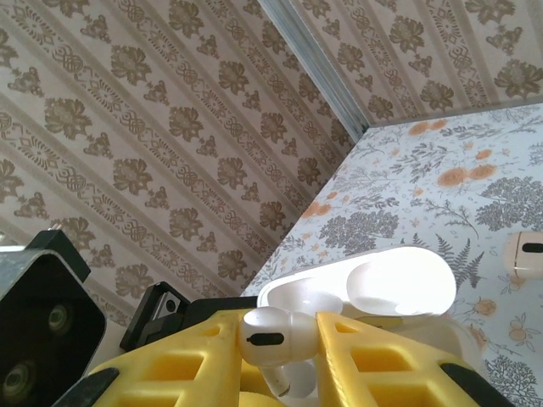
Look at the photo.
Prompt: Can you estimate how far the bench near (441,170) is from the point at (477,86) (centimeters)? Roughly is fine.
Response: 19 cm.

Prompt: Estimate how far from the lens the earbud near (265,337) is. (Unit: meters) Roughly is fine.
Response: 0.08 m.

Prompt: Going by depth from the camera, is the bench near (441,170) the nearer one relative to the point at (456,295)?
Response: Nope.

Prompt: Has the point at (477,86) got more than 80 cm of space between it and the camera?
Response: Nope.

